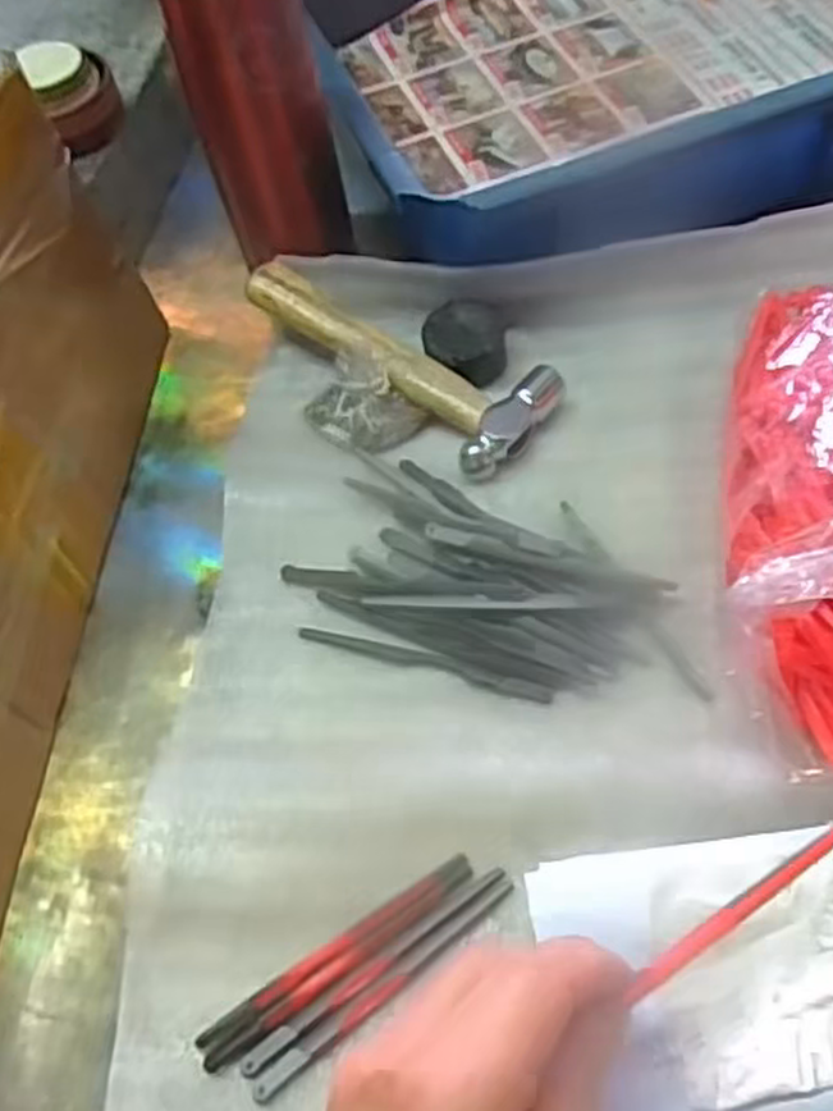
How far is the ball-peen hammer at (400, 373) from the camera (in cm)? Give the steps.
Edge pixels: (271, 261), (515, 457)
Actual size parallel to the image plane ≈ 14.7 cm
Size in the image = √((515 − 271)² + (457 − 261)²) = 313 px
Focal length ≈ 1000 px
Depth = focal length × actual size / size in the image = 1000 × 14.7 / 313 = 47.0 cm
